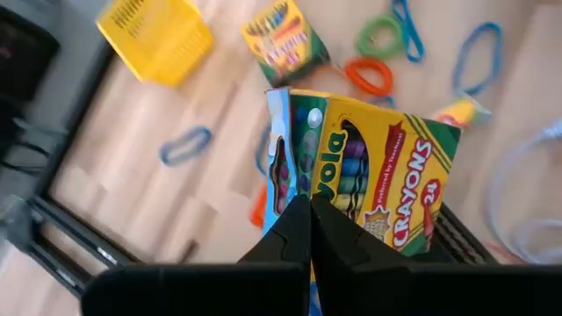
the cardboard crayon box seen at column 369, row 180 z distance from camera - 11.9 centimetres
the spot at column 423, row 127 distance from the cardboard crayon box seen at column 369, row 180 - 3.9 centimetres
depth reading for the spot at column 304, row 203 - 9.7 centimetres
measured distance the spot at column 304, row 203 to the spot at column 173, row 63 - 33.4 centimetres
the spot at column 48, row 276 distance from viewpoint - 38.9 centimetres
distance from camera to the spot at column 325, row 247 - 7.5 centimetres
